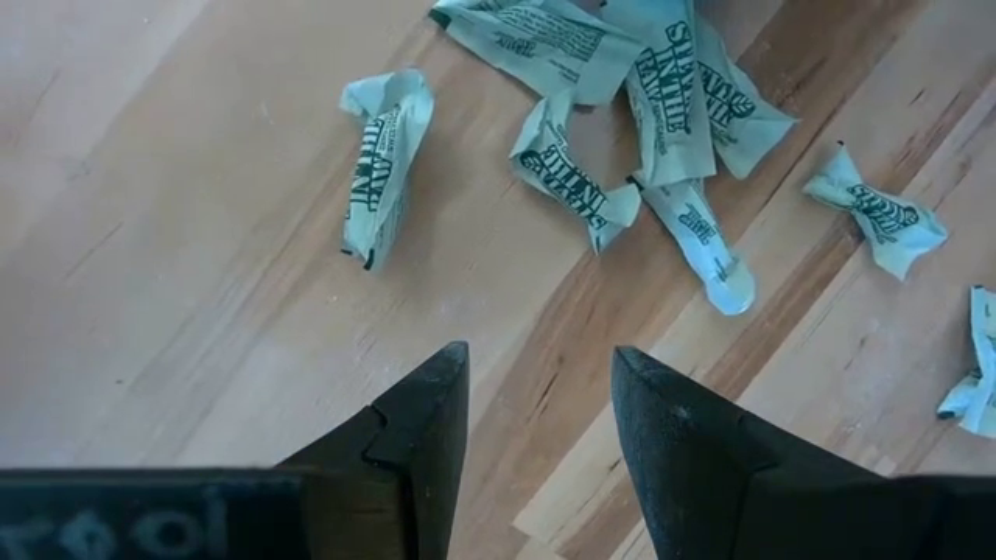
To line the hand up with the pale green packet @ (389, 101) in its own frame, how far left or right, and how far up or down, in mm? Left by 43 millimetres; up by 55 millimetres.
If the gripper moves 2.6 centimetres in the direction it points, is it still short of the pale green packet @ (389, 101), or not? Yes.
